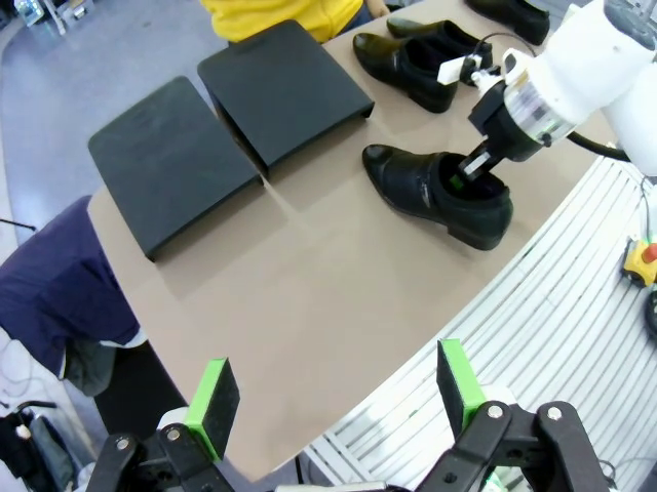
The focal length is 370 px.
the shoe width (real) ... 10.4cm
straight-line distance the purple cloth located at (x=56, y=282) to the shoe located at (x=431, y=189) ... 94.8cm
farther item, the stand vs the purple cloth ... the purple cloth
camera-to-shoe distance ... 49.7cm
